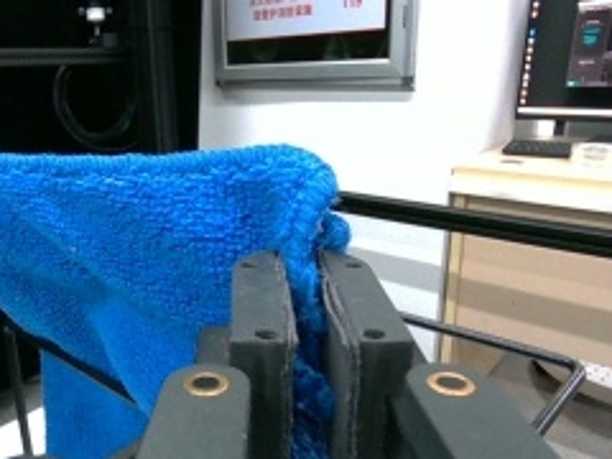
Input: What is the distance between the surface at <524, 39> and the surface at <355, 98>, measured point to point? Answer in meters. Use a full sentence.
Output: A straight line from the surface at <524, 39> to the surface at <355, 98> would be 0.53 m long.
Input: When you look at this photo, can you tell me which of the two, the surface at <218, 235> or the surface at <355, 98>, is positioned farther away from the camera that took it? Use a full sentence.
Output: Depth comparison of the surface at <218, 235> and the surface at <355, 98>: the farther is the surface at <355, 98>.
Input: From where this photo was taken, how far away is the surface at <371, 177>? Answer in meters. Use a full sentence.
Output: In this image, the depth of the surface at <371, 177> is roughly 1.47 m.
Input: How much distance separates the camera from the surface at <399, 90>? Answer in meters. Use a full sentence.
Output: As far as I can tell, the surface at <399, 90> is 1.38 m from the camera.
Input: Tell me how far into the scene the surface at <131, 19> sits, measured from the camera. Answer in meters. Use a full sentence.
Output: The distance between the lens and the surface at <131, 19> is 1.38 m.
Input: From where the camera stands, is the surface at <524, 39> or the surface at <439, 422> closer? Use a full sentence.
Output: Of the surface at <524, 39> and the surface at <439, 422>, nearest the camera position is the surface at <439, 422>.
